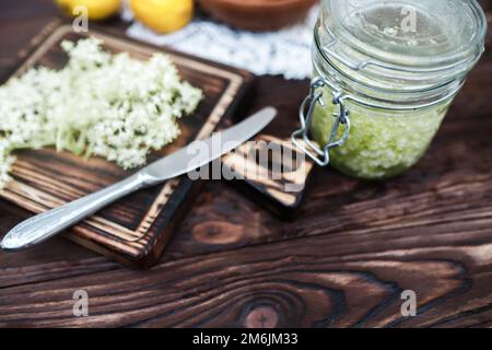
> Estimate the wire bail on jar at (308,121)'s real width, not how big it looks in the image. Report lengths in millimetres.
35
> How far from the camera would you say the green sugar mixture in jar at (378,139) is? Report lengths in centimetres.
50.8
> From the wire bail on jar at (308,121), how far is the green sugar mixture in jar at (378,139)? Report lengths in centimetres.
5.1
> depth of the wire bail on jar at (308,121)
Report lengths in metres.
0.524
